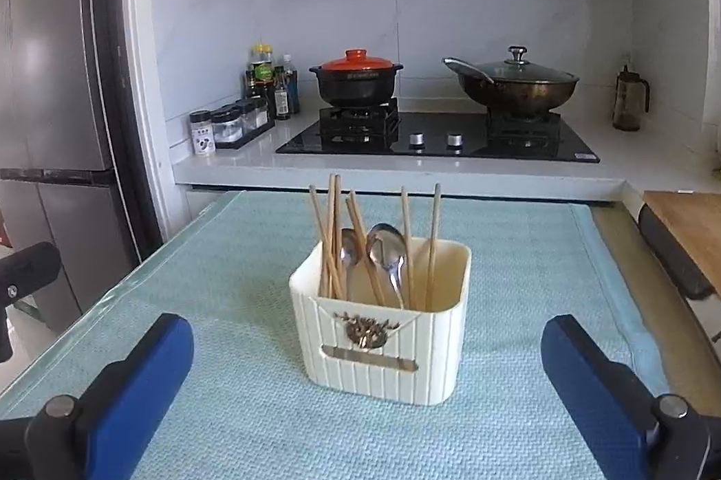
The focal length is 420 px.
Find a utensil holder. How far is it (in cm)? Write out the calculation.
Location: (358, 346)
Edge pixels: (294, 312), (464, 324)
Span in the image = sqrt((464 - 294)^2 + (324 - 312)^2) = 170 px
Real span: about 15.5 cm
Depth = focal length * real span / span in the image = 420 * 15.5 / 170 = 38.3 cm
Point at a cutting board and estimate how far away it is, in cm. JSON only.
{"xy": [702, 219], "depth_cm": 51.3}
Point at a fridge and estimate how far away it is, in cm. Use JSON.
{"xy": [29, 17], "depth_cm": 85.0}
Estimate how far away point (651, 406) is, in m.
0.070
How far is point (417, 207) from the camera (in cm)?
80.1
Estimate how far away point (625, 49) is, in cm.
111.6
